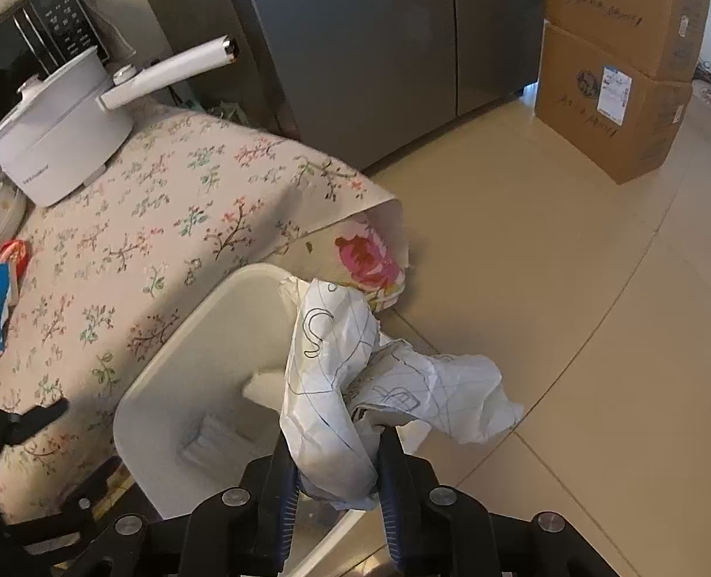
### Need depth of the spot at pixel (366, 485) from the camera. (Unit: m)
approximately 0.098 m

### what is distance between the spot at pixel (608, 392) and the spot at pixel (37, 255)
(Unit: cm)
approximately 88.0 cm

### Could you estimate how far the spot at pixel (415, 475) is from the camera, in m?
approximately 0.083 m

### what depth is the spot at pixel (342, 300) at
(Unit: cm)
approximately 11.1 cm

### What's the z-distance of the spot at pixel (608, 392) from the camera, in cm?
approximately 45.1 cm

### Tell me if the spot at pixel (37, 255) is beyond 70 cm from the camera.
no

